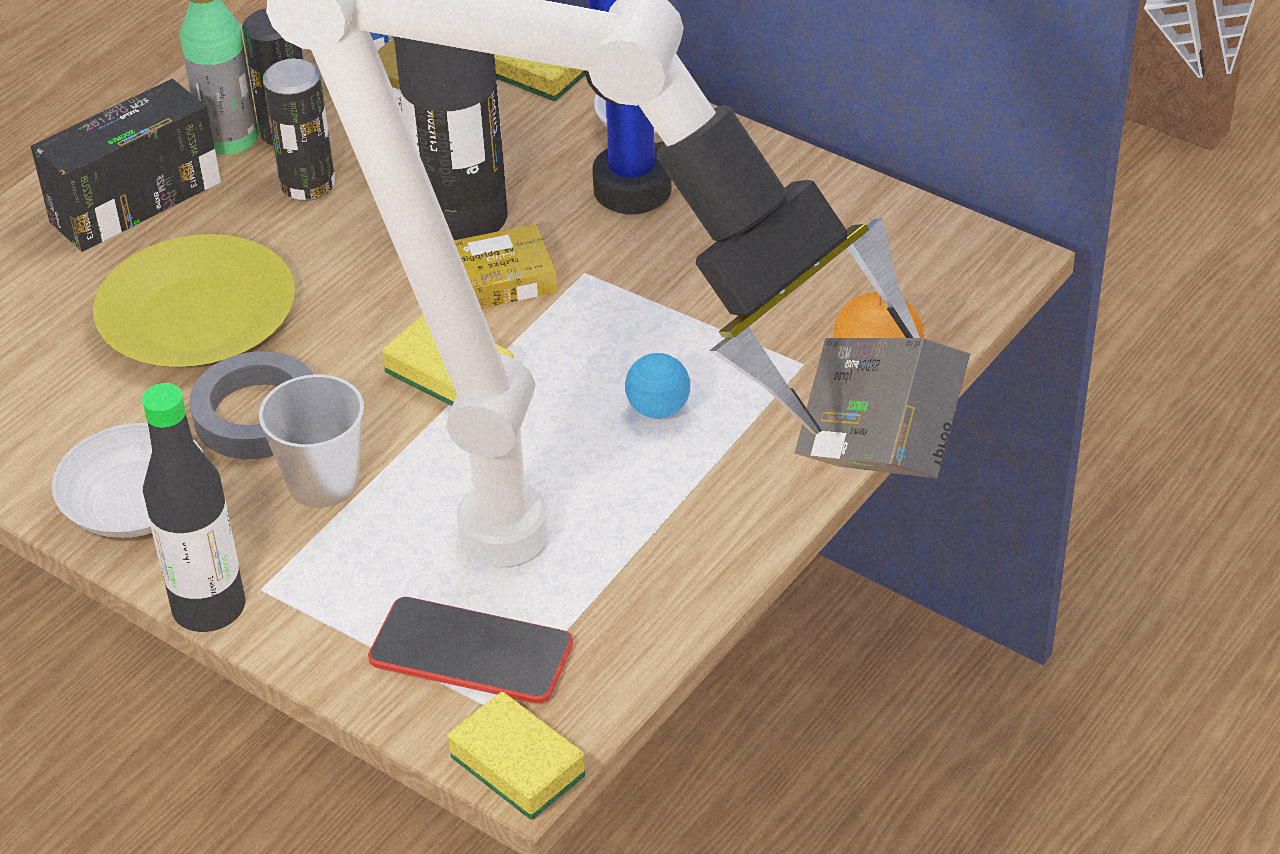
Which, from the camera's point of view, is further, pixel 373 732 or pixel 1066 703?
pixel 1066 703

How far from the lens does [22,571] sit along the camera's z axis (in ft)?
9.420

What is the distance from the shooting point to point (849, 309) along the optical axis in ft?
7.033

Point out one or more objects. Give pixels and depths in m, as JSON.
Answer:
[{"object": "cup", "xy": [315, 437], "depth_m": 2.108}]

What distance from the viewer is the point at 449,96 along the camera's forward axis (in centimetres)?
220.5

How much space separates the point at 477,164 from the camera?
2266 mm

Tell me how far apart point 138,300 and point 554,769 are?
0.691 metres

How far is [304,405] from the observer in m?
2.088

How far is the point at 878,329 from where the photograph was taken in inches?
83.57

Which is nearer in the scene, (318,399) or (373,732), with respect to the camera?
(373,732)

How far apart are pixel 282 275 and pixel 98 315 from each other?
16.9 cm

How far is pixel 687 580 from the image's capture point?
2.011m

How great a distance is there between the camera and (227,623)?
1.988 meters

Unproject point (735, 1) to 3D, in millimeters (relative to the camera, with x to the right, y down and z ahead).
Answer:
(93, -413, 2407)

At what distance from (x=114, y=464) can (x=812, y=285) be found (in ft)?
2.119

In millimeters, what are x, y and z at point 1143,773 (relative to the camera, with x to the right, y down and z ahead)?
(531, 366, 2616)

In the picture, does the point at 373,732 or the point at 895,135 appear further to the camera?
the point at 895,135

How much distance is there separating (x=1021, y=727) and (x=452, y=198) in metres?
0.877
